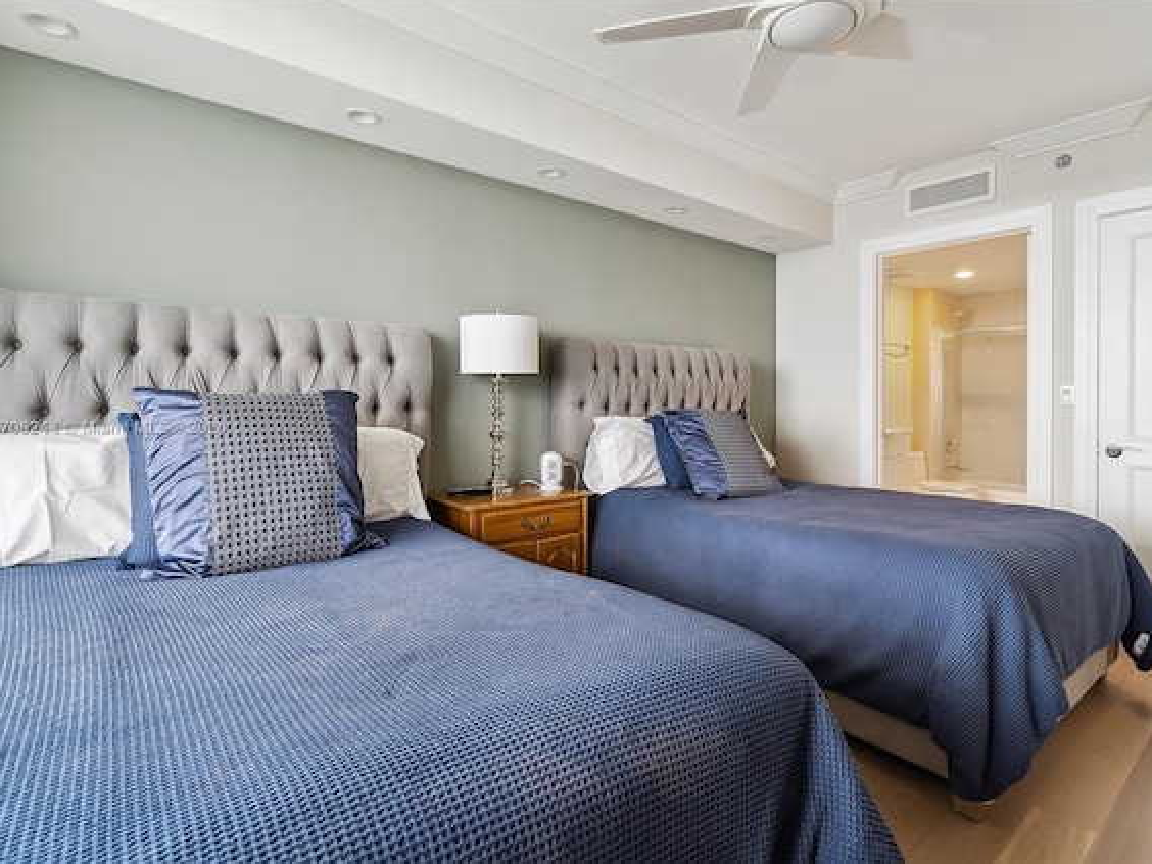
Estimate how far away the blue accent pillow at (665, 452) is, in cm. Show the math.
Edge pixels: (657, 414), (681, 490)
True span ≈ 39.0 cm
Span in the image = √((681 − 657)² + (490 − 414)²) = 80 px
Focal length ≈ 640 px
Depth = focal length × true span ÷ span in the image = 640 × 39.0 ÷ 80 = 312.0 cm
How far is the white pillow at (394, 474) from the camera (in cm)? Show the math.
Edge pixels: (387, 426), (387, 521)
True span ≈ 32.7 cm
Span in the image = 521 − 426 = 95 px
Depth = focal length × true span ÷ span in the image = 640 × 32.7 ÷ 95 = 220.3 cm
